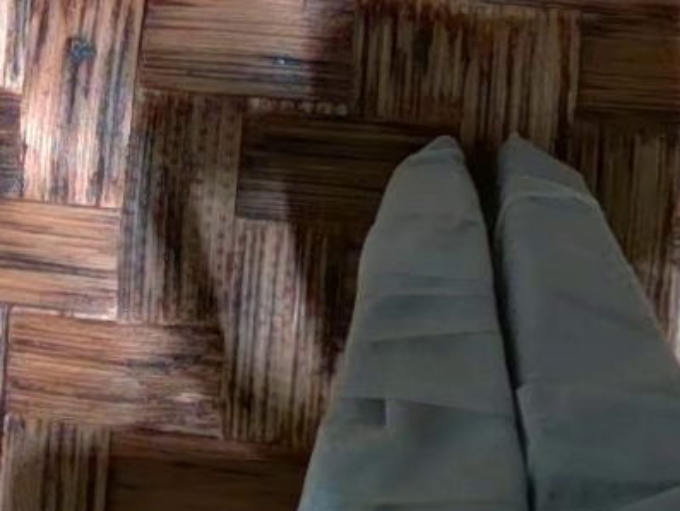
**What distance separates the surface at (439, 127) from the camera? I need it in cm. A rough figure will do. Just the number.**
13

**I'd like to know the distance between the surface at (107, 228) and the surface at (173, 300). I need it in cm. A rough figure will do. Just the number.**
1

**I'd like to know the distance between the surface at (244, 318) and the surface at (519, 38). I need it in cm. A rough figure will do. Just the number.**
4

